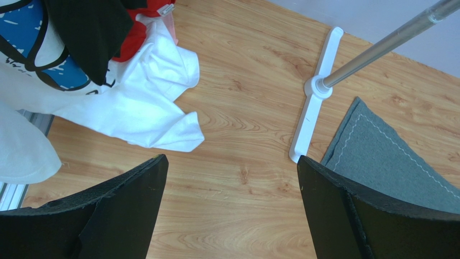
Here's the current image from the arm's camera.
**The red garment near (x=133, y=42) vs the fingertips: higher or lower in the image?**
The red garment near (x=133, y=42) is higher in the image.

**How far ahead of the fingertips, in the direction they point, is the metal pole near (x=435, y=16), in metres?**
Still 0.222 m.

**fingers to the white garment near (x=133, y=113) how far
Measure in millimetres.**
289 mm in a straight line.

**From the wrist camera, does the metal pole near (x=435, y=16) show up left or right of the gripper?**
Confirmed: right.

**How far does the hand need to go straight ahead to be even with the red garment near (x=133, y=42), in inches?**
About 8.9 in, forward only.

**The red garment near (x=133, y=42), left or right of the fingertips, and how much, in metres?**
From here, 0.143 m to the left.

